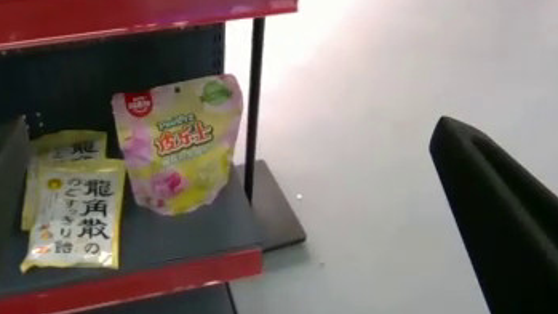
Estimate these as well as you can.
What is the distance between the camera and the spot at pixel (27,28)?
38.9cm
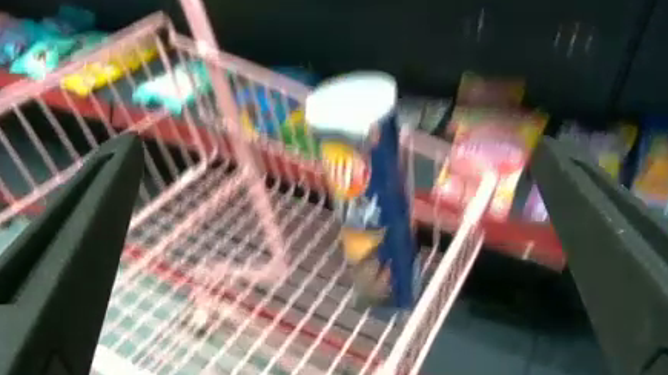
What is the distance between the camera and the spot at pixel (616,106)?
84.6cm
